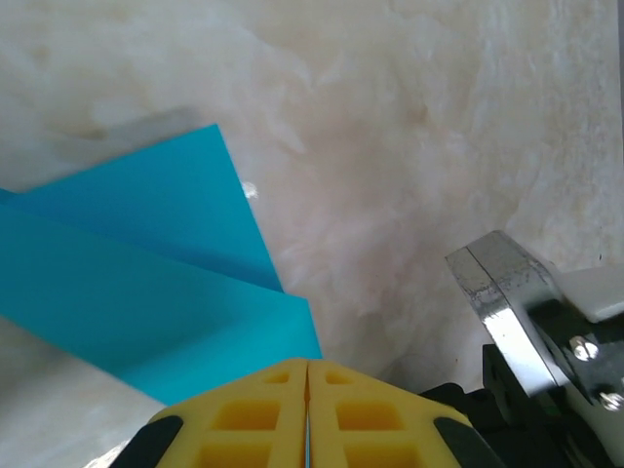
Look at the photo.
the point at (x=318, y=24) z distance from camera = 0.149m
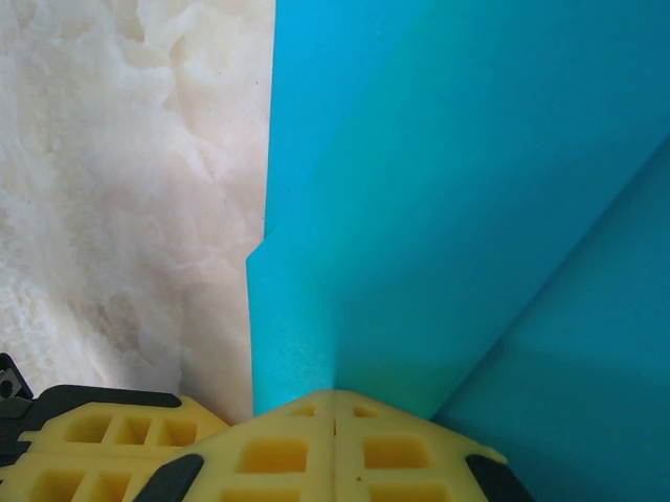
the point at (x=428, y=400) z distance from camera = 0.075m
